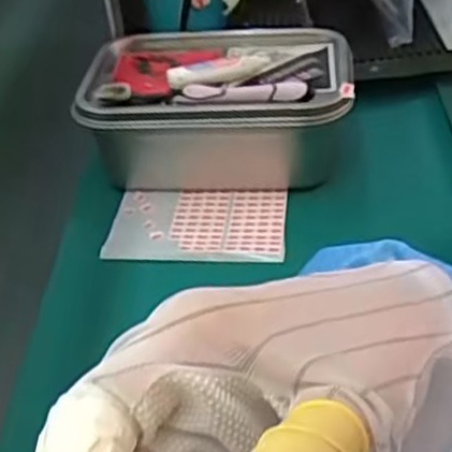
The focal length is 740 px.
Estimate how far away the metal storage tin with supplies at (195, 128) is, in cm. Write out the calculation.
Opposite edges: (71, 107), (354, 105)
Real span ≈ 26.5 cm
Apparent span = sqrt((354 - 71)^2 + (107 - 105)^2) = 283 px
Distance from the camera = focal length * real span / apparent span = 740 * 26.5 / 283 = 69.3 cm
